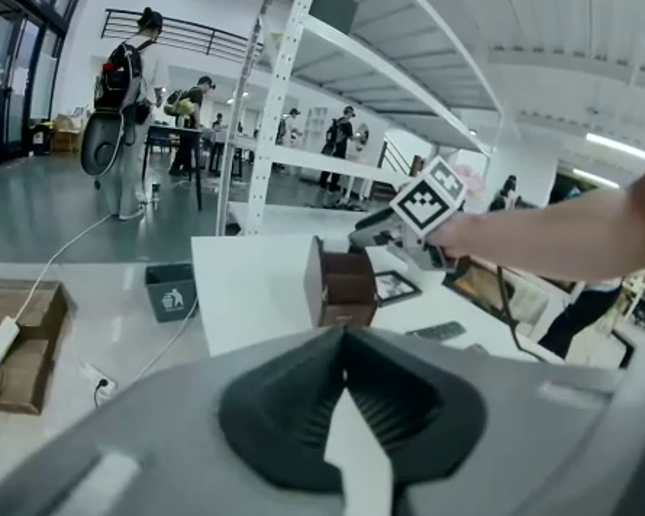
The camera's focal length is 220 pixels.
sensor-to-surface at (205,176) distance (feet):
10.2
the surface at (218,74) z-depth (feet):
12.7
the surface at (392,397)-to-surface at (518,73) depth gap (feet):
5.0
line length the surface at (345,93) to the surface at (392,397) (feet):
4.8
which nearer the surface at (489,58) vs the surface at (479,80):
surface at (479,80)
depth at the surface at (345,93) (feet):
3.6
